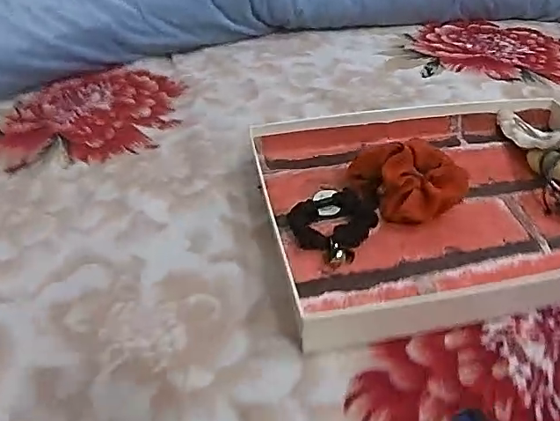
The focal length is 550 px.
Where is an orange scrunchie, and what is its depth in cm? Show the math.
Position in the image: (418, 182)
Opposite edges: (380, 145), (441, 213)
Apparent size = sqrt((441 - 380)^2 + (213 - 145)^2) = 91 px
True size ≈ 7.0 cm
Depth = focal length * true size / apparent size = 550 * 7.0 / 91 = 42.3 cm
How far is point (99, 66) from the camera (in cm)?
74.2
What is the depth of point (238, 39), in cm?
75.7
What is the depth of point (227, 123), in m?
0.570
